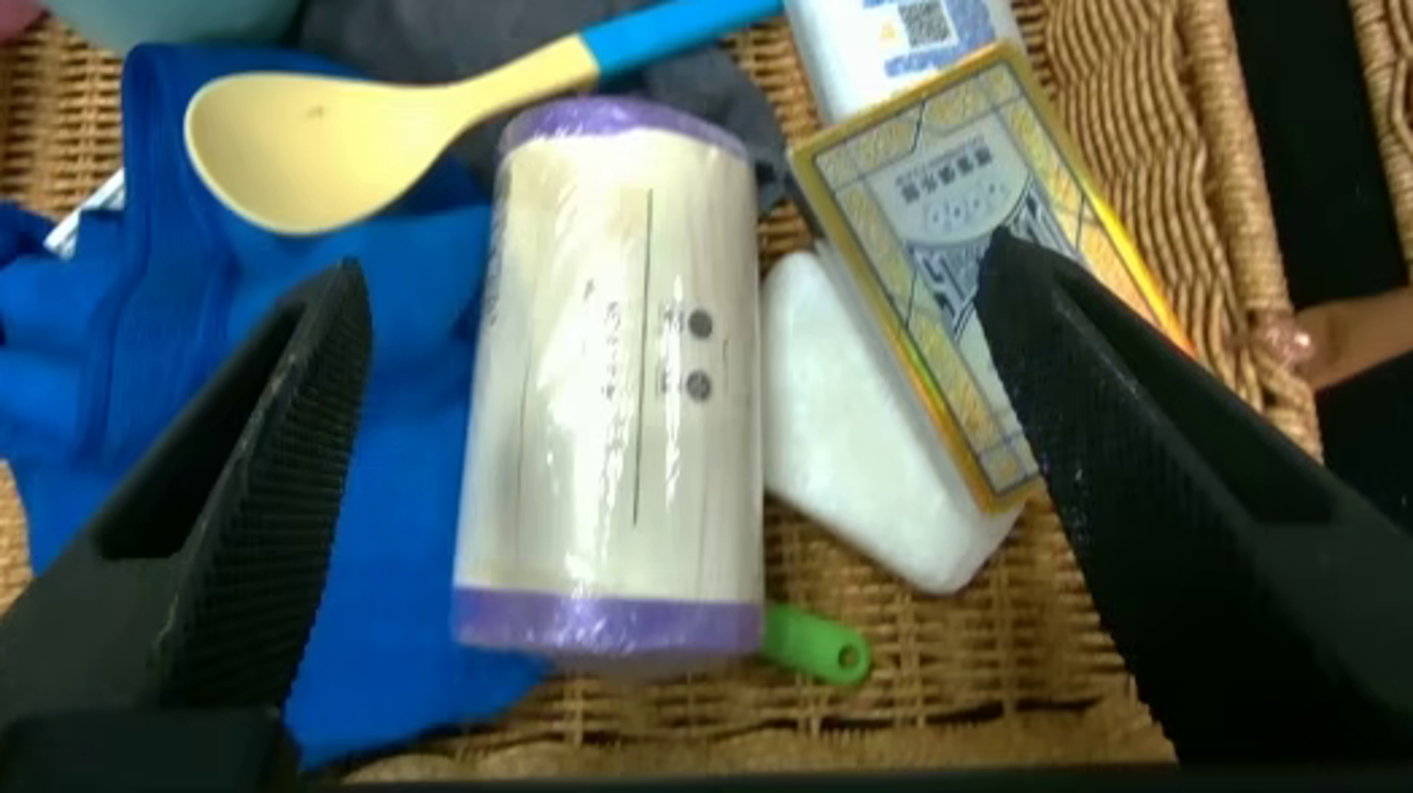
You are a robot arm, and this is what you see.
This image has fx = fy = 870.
Judging from the image, the purple-topped roll located at (610,519) is about 4.6 in long.
Seen from the camera, the purple-topped roll located at (610,519) lies at a depth of 6.7 in.
The purple-topped roll located at (610,519) measures 2.3 in across.
The actual distance between the purple-topped roll located at (610,519) and the blue cloth located at (55,349) is close to 4.9 in.
